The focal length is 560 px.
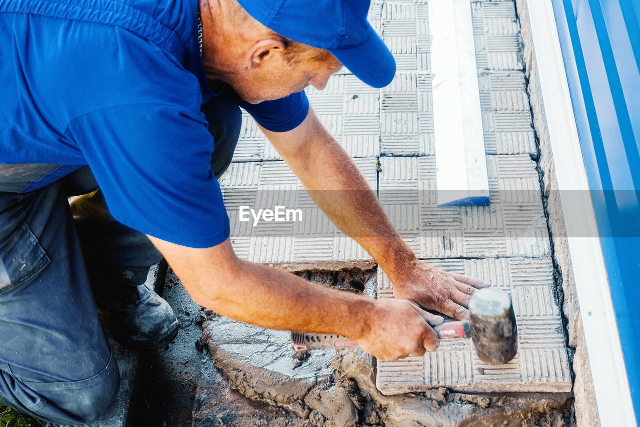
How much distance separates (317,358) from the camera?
2943 mm

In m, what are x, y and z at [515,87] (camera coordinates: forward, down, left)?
(3.87, -0.87, -1.35)

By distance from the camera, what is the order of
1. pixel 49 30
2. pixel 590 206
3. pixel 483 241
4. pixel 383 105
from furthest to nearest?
pixel 383 105 > pixel 483 241 > pixel 590 206 > pixel 49 30

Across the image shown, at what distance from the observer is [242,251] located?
3.30 meters

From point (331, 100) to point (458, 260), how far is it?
5.12 ft

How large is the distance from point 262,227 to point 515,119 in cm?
180

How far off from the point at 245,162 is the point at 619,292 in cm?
234

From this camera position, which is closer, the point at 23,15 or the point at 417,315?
the point at 23,15

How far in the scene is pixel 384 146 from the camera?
3.68 meters

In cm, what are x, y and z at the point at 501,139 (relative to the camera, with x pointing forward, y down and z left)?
(359, -47, -116)

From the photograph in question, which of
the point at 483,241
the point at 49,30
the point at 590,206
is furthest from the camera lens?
the point at 483,241

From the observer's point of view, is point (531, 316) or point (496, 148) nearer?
point (531, 316)

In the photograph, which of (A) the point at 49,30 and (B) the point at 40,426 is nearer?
(A) the point at 49,30

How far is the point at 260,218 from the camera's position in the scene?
345cm

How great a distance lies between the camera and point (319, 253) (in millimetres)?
3232

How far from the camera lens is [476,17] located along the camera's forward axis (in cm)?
436

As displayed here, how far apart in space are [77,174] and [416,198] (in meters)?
1.88

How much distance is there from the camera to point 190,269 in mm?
1922

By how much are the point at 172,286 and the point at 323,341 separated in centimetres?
148

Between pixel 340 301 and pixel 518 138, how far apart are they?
2068mm

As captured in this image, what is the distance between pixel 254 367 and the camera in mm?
2949

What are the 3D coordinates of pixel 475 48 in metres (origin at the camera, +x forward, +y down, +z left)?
(4.14, -1.22, -1.15)

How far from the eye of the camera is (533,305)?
9.42ft
